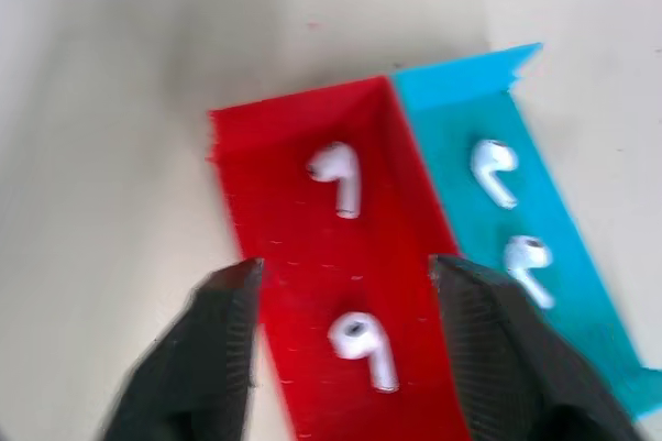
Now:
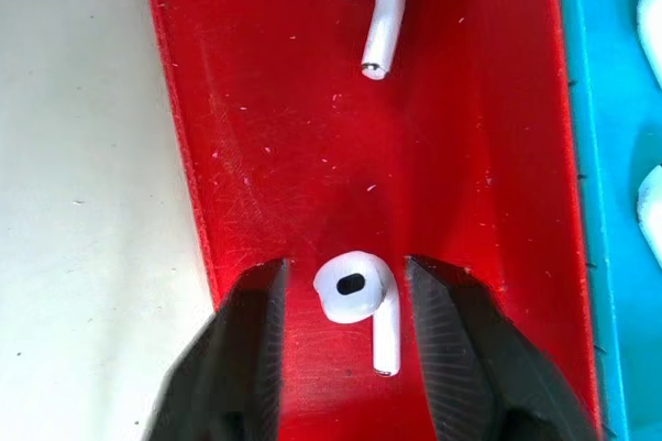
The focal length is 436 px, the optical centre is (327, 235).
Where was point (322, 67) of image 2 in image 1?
[318, 216]
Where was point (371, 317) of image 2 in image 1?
[370, 353]
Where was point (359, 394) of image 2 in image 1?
[368, 408]
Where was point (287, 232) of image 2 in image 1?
[309, 309]
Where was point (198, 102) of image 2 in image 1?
[251, 242]
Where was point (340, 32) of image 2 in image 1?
[325, 198]
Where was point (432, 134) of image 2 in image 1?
[384, 244]
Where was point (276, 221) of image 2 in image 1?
[302, 304]
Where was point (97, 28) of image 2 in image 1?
[193, 209]
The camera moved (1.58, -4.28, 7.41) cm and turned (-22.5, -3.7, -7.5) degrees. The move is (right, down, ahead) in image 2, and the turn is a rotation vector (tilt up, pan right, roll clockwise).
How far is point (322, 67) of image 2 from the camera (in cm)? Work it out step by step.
In image 1: (318, 216)
Lens distortion: small
With the camera's turn undone = (318, 216) rotated by (22.5, 3.7, 7.5) degrees = (362, 33)
Disparity in x = 362 - 322 = 40 px
Pixels from centre = 362 - 327 = 35 px
Depth = (focal length * move right - pixels from centre * move ahead) / disparity = (436 * 1.58 - 35 * 7.41) / 40 = (688.88 - 259.35) / 40 = 429.53 / 40 = 10.7 cm
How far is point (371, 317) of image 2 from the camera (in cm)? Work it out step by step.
In image 1: (370, 353)
Lens distortion: small
With the camera's turn undone = (370, 353) rotated by (22.5, 3.7, 7.5) degrees = (393, 186)
Disparity in y = 186 - 317 = -131 px
Pixels from centre = 186 - 235 = -49 px
Depth = (focal length * move down - pixels from centre * move ahead) / disparity = (436 * (-4.28) - (-49) * 7.41) / (-131) = (-1866.08 - (-363.09)) / (-131) = -1502.99 / (-131) = 11.5 cm
